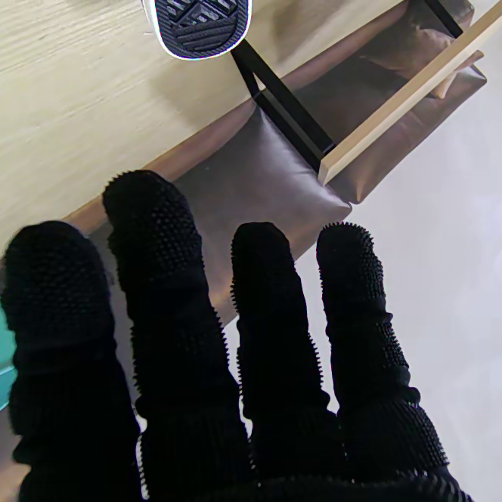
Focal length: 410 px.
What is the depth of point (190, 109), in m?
0.484
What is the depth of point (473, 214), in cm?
65.1
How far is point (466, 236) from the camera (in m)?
0.637
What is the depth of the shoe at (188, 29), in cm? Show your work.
Real span ≈ 5.8 cm
Edge pixels: (154, 29), (247, 29)
Apparent span = 247 - 154 = 93 px
Depth = focal length * real span / apparent span = 410 * 5.8 / 93 = 25.6 cm
